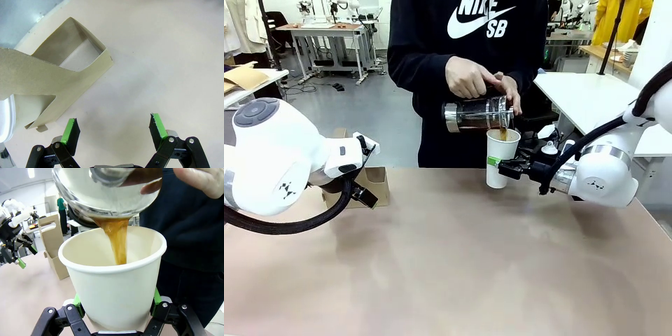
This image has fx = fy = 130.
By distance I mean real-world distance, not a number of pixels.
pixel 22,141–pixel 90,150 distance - 0.208 m
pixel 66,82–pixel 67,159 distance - 0.107 m
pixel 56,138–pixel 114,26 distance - 0.238 m
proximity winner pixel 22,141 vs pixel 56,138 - pixel 56,138
